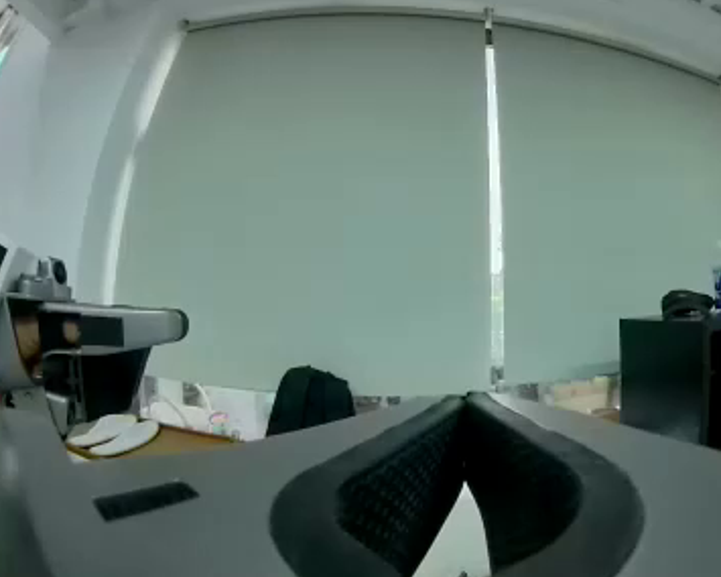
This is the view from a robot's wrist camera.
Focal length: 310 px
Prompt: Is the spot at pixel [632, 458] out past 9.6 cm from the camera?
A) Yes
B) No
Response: B)

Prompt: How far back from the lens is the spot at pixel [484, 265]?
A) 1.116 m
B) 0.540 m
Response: A)

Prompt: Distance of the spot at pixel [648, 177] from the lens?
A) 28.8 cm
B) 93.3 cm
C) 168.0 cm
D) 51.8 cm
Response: B)

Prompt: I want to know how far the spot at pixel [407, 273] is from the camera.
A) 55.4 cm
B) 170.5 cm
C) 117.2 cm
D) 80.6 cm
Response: C)

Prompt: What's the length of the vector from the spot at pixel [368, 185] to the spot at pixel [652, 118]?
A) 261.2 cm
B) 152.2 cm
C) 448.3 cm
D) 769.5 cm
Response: B)

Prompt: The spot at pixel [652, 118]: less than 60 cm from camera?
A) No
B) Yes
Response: A)

